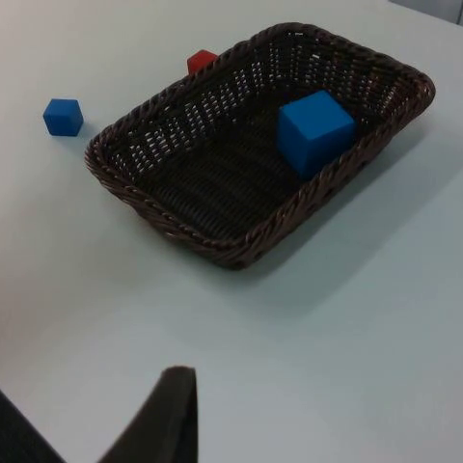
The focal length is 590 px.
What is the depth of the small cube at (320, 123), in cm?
52.8
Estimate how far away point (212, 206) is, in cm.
53.5
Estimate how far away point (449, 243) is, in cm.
50.3
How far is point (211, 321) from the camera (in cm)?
46.2
